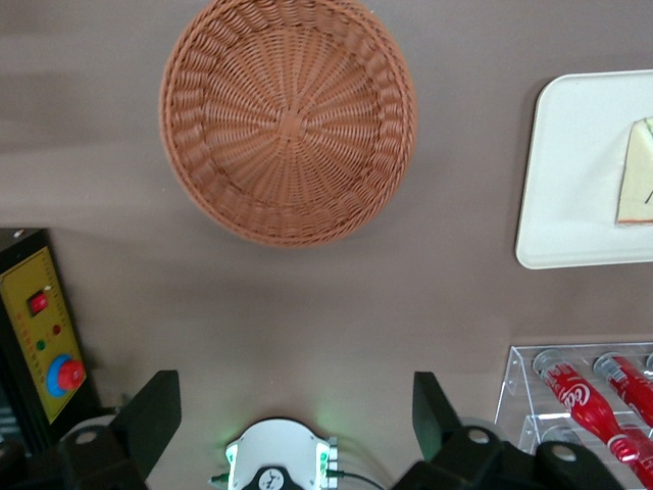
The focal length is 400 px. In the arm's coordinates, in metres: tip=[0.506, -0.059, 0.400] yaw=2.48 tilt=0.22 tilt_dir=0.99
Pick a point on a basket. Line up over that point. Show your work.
Basket: pixel (288, 116)
Spot straight below the gripper: (312, 181)
Gap right in the image ≈ -0.028 m
Gap up in the image ≈ 0.080 m
Image right, in the arm's axes = (cos(yaw), sin(yaw)) = (cos(2.48), sin(2.48)) = (-0.789, 0.614)
Image up, in the arm's axes = (-sin(yaw), cos(yaw)) = (-0.614, -0.789)
Move = gap right × image right + gap up × image up = -0.028 × (-0.789, 0.614) + 0.080 × (-0.614, -0.789) = (-0.027, -0.080) m
Goal = tip + move = (0.506, -0.059) + (-0.027, -0.080) = (0.479, -0.139) m
Distance to move = √((-0.027)² + (-0.080)²) = 0.084 m
Lined up before the move (within 0.02 m)? 0.084 ≥ 0.02, so no
